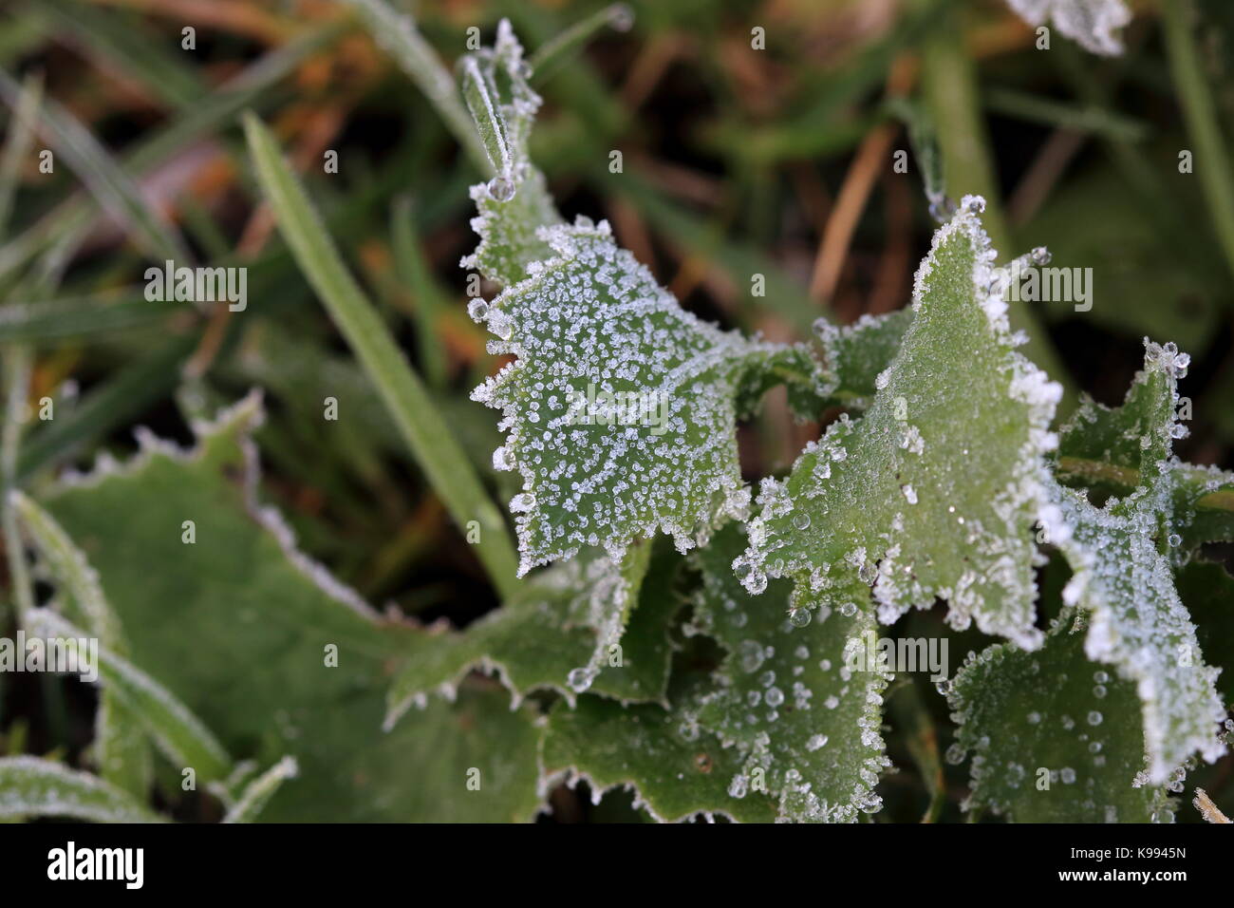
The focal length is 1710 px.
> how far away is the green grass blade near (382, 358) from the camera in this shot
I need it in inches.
5.7 inches
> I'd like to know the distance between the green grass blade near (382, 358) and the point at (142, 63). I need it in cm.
6.6 centimetres
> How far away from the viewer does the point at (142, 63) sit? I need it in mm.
191 millimetres
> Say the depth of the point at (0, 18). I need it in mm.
200 millimetres
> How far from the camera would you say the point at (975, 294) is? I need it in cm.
11.4 centimetres
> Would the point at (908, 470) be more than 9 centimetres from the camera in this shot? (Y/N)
Y
